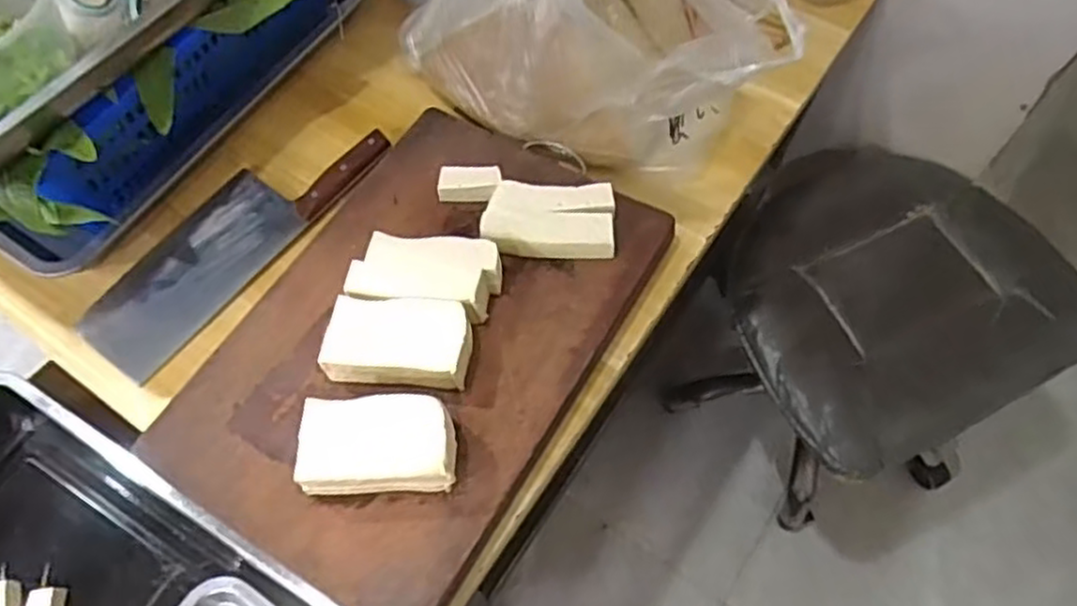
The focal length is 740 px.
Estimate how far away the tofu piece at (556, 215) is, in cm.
69.7
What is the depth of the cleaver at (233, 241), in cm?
75.9
